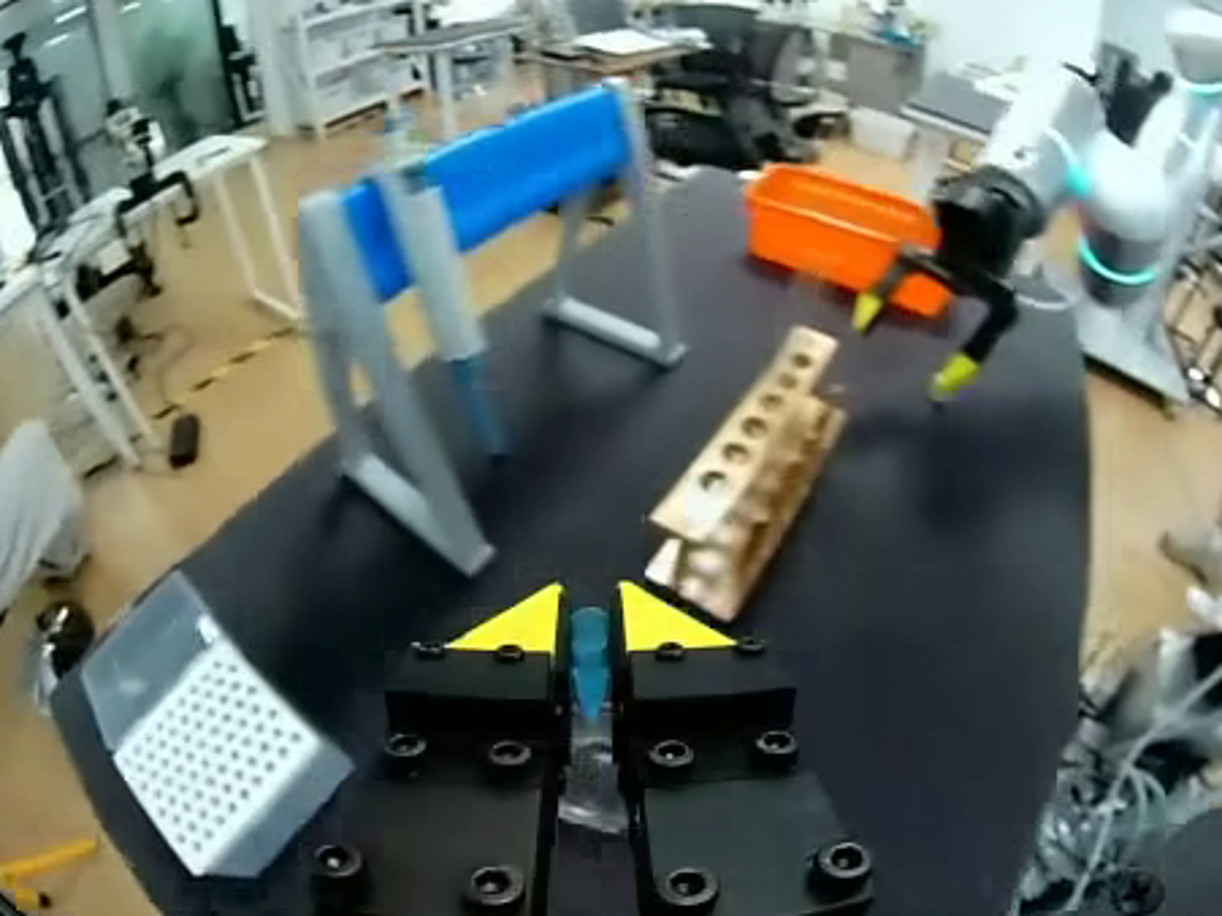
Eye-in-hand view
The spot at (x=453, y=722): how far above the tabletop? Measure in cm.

Its height is 29.5 centimetres.

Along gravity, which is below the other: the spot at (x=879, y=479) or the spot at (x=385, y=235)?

It's the spot at (x=879, y=479).

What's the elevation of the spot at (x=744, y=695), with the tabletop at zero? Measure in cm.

It's 29.7 centimetres up.

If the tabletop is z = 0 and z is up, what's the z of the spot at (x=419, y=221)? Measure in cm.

Its height is 25.0 centimetres.

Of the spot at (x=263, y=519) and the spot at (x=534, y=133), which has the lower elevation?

The spot at (x=263, y=519) is lower.

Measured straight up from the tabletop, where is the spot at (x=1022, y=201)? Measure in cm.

Its height is 23.0 centimetres.

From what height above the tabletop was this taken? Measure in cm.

It's 38.0 centimetres up.

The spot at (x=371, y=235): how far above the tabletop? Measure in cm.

It's 24.3 centimetres up.

